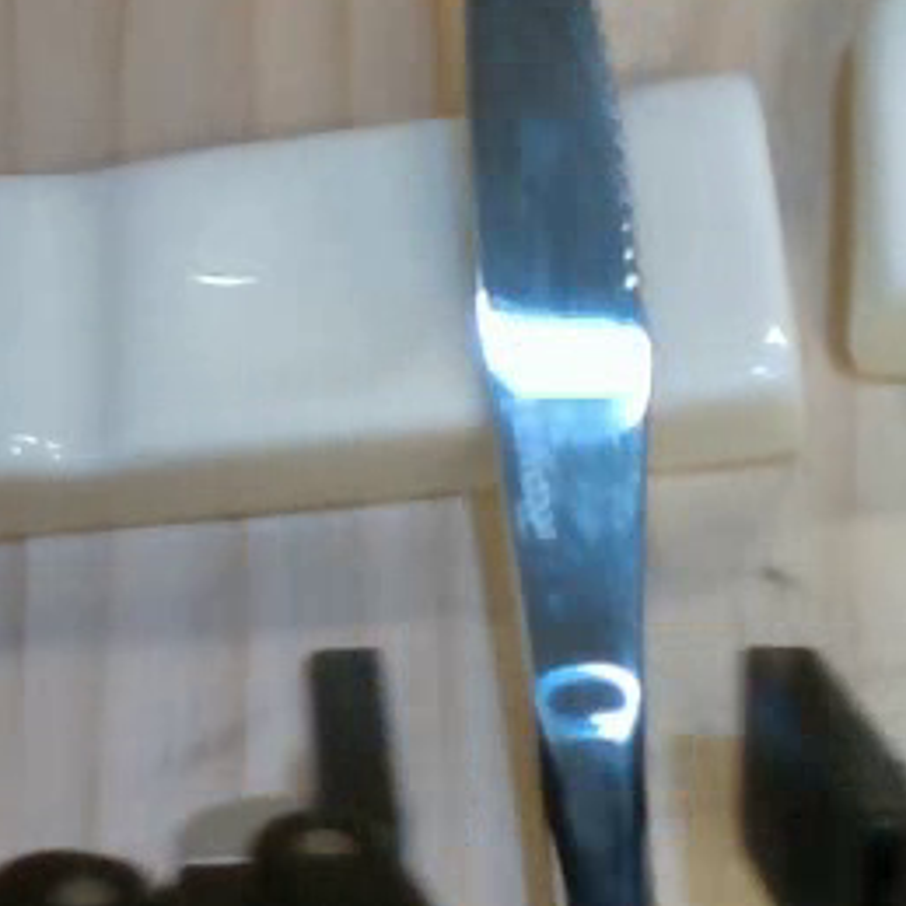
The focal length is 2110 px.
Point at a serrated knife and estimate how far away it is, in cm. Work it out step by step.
Location: (554, 302)
Edge pixels: (493, 402), (649, 380)
Apparent size = √((649 − 493)² + (402 − 380)²) = 158 px
Physical size ≈ 1.7 cm
Depth = focal length × physical size / apparent size = 2110 × 1.7 / 158 = 22.7 cm
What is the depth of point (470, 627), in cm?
24.6
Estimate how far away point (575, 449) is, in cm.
23.3
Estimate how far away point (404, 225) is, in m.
0.244
